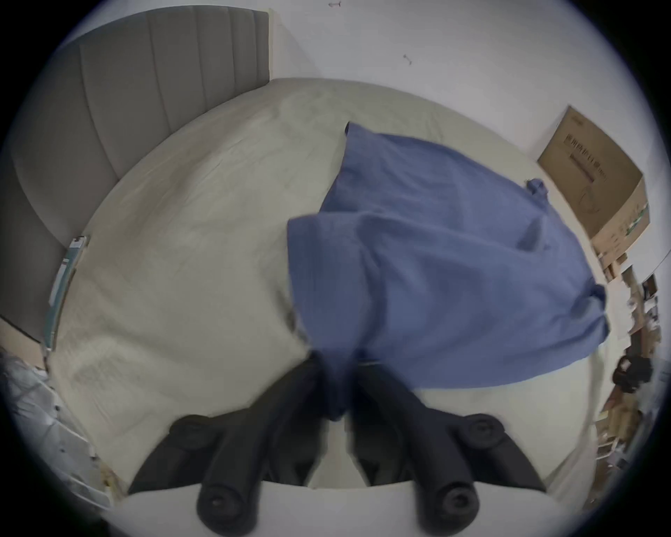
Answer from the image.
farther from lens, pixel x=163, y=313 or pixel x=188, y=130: pixel x=188, y=130
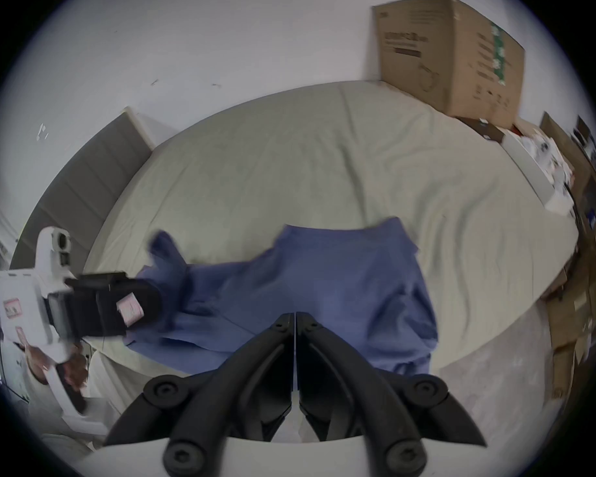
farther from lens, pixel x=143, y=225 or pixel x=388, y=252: pixel x=143, y=225
